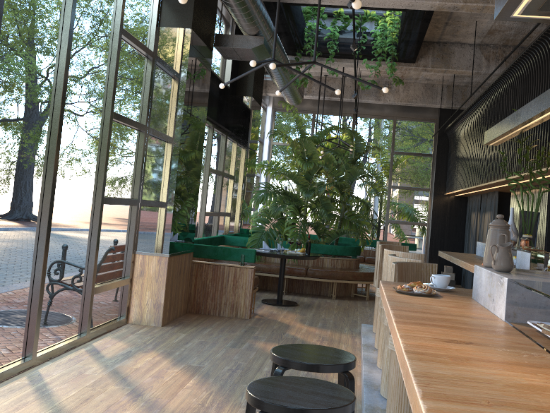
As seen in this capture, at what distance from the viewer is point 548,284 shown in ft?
6.87

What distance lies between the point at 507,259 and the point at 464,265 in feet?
10.3

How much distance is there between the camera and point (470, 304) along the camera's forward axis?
8.45 feet

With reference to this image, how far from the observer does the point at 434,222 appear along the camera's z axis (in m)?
14.3

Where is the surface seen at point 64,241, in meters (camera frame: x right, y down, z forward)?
(-1.77, 0.29, 5.40)

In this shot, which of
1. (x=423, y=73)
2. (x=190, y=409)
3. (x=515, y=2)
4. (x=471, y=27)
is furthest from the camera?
(x=423, y=73)

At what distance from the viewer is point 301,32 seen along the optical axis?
379 inches

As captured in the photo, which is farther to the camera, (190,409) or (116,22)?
(116,22)

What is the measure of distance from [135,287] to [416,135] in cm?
947

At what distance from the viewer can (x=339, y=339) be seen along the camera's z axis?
6953mm

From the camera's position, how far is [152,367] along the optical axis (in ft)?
17.1

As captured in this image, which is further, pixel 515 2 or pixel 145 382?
pixel 145 382

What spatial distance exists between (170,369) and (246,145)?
6.14 meters

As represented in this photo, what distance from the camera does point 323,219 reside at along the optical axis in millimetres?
11137

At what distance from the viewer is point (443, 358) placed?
151cm

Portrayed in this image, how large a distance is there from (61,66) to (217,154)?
5698 millimetres

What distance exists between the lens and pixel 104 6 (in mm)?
5663

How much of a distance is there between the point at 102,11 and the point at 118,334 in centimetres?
310

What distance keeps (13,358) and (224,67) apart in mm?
6458

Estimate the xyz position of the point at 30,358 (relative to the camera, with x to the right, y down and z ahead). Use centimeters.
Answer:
(-187, 116, 494)

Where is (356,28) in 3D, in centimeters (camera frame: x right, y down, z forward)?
(137, -301, 1041)

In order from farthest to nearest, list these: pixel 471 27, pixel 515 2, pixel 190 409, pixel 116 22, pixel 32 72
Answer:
pixel 471 27, pixel 116 22, pixel 32 72, pixel 190 409, pixel 515 2

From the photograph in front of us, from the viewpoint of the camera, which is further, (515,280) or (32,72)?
(32,72)
